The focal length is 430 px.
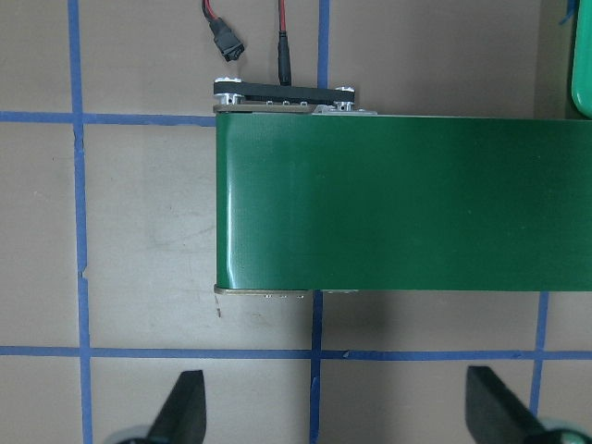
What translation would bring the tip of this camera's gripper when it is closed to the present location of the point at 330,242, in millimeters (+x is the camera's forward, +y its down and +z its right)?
(208, -41, 15)

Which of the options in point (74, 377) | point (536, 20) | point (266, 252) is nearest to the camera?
point (266, 252)

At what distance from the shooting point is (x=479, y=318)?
45.6cm

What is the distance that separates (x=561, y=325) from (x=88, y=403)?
0.513 m

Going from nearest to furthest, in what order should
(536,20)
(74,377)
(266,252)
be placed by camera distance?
1. (266,252)
2. (536,20)
3. (74,377)

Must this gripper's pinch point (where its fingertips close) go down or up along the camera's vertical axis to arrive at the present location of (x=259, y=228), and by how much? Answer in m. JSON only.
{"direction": "up", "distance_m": 0.054}

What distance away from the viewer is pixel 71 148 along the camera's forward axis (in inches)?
16.66

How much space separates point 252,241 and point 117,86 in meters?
0.209

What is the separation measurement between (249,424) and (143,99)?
1.164 ft

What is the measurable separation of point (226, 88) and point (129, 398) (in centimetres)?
33.7

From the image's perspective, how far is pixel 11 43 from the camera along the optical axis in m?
0.409

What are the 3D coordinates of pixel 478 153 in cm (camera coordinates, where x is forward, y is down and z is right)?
(36.6, -6.0, 15.4)

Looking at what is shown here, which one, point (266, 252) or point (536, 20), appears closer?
point (266, 252)

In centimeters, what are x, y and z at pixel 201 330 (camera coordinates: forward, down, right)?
(44.9, 11.2, -10.2)

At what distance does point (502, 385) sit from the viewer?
12.8 centimetres

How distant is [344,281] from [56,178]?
30.1cm

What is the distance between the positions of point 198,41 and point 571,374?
20.62 inches

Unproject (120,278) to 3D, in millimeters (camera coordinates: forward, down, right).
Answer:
(440, 57, -182)

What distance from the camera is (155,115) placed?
0.422 metres

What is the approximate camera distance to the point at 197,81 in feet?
1.374

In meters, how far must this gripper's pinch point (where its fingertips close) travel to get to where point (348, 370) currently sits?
0.317

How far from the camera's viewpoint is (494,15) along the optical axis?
421 millimetres

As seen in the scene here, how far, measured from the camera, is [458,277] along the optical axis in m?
0.375

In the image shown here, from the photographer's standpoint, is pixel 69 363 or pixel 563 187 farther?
pixel 69 363

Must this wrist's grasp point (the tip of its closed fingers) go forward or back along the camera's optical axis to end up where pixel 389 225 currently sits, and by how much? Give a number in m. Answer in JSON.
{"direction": "forward", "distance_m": 0.209}

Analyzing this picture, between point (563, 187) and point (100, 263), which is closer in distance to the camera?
point (563, 187)

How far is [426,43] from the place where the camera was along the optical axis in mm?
422
